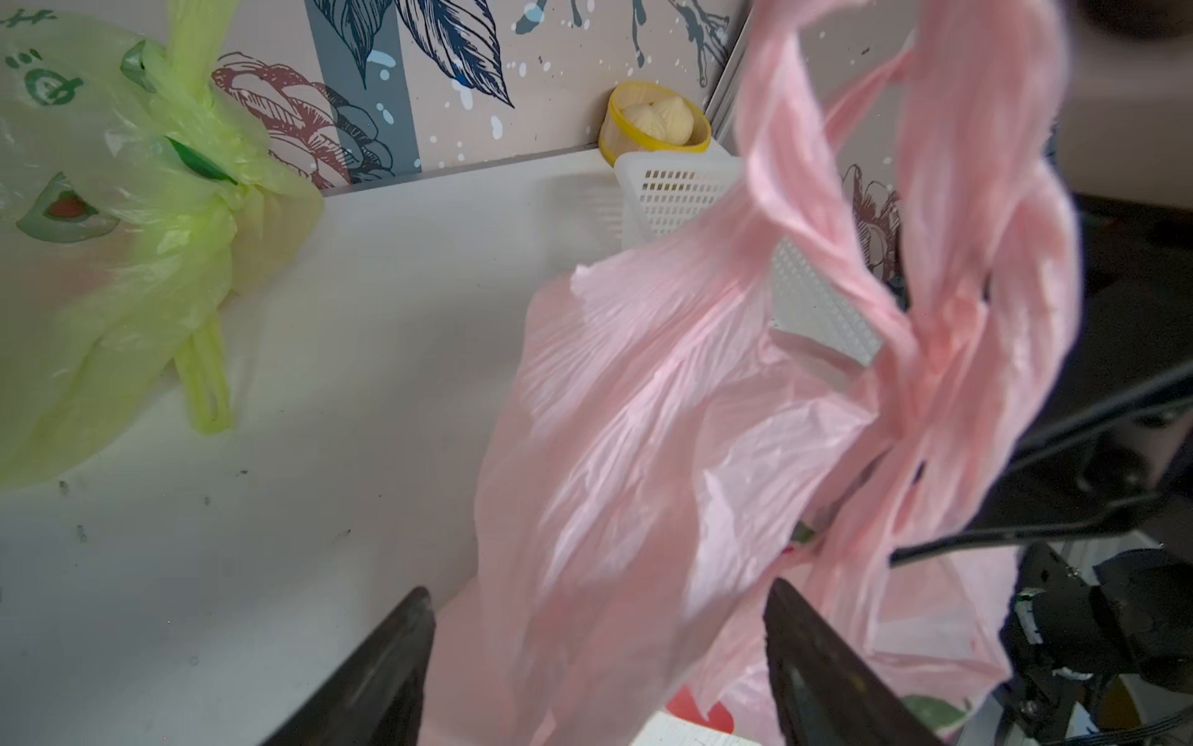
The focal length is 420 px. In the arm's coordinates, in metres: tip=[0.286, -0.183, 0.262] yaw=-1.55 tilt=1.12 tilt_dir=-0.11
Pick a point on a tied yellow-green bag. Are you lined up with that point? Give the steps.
Tied yellow-green bag: at (155, 213)
Going straight down, the gripper lands at: (500, 664)
Gap right in the picture ≈ -0.219 m
Gap up in the picture ≈ 0.177 m
Picture right, in the arm's axes = (cos(yaw), sin(yaw)) = (cos(-1.55), sin(-1.55)) = (0.021, -1.000)
Picture up, in the arm's axes = (-sin(yaw), cos(yaw)) = (1.000, 0.021)
Move = gap right × picture right + gap up × picture up = -0.219 × (0.021, -1.000) + 0.177 × (1.000, 0.021) = (0.172, 0.223) m
Target = tip + move = (0.286, -0.183) + (0.172, 0.223) = (0.458, 0.040) m
Distance to move = √(0.172² + 0.223²) = 0.282 m
Lined up (within 0.02 m)? 0.282 ≥ 0.02, so no
